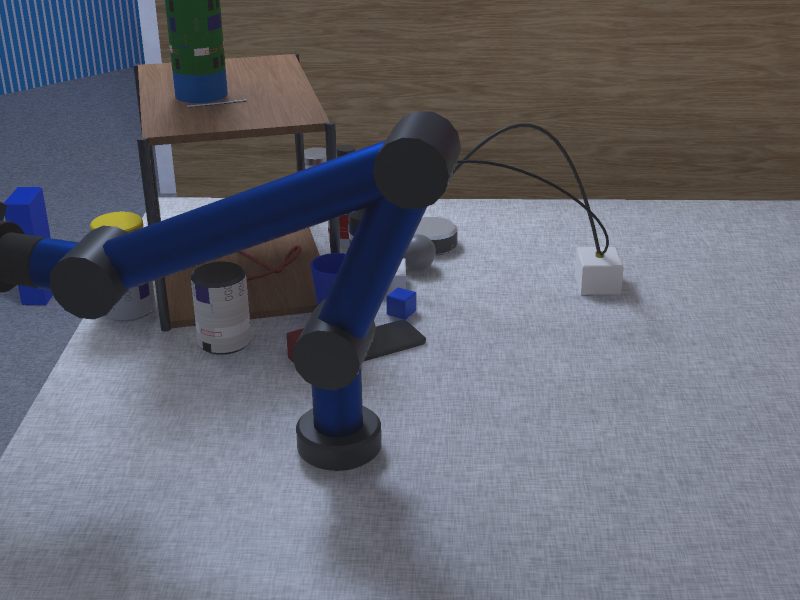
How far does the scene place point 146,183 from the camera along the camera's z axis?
1.493 metres

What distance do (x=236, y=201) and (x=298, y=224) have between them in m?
0.071

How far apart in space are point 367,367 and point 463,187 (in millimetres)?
803

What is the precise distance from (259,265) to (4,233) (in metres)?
0.531

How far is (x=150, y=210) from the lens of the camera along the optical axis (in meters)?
1.511

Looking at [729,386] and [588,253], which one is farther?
[588,253]

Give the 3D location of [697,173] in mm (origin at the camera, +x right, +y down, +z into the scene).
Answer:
(582, -248, 2195)

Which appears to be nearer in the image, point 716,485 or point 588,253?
point 716,485

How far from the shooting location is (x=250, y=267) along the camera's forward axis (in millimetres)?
1753

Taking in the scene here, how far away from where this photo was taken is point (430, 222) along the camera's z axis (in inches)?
72.45

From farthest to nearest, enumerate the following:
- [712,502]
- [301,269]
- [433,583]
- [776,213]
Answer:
[776,213] > [301,269] > [712,502] > [433,583]

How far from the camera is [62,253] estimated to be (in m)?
1.242

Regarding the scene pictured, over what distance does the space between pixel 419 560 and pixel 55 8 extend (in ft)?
14.109

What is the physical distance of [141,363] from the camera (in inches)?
59.90

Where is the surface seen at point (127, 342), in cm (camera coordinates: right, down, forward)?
(-38.2, 6.0, 157.2)

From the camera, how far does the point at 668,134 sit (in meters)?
2.160

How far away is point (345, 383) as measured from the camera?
4.099 ft
